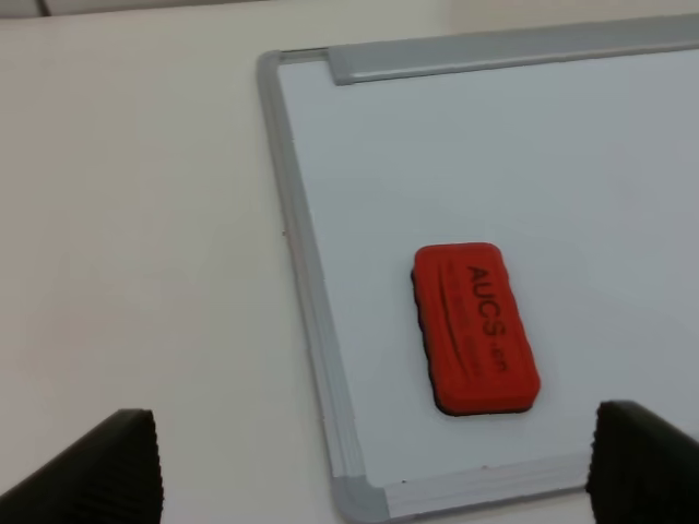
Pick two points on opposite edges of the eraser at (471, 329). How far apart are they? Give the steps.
Actual size ≈ 6.0 cm
Edge pixels: (423, 339), (521, 319)
Size in pixels = sqrt((521 - 423)^2 + (339 - 319)^2) = 100 px
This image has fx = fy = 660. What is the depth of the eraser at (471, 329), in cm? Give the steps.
Depth = focal length * actual size / size in pixels = 660 * 6.0 / 100 = 39.6 cm
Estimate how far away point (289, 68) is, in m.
0.567
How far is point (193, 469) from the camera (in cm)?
35.2
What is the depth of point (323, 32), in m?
0.607
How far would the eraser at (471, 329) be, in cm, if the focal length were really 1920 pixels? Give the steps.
Depth = focal length * actual size / size in pixels = 1920 * 6.0 / 100 = 115.2 cm
